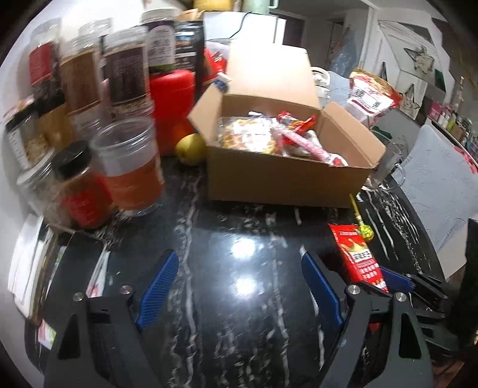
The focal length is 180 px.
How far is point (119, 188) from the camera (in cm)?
18.5
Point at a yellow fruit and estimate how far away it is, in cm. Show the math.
Position in the image: (191, 148)
Endpoints: (184, 136), (198, 164)
Apparent span = √((198 − 184)² + (164 − 136)²) = 31 px
Actual span ≈ 5.1 cm
Depth = focal length × actual span / apparent span = 180 × 5.1 / 31 = 29.6 cm
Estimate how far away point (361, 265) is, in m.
0.157
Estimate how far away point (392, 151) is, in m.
0.230
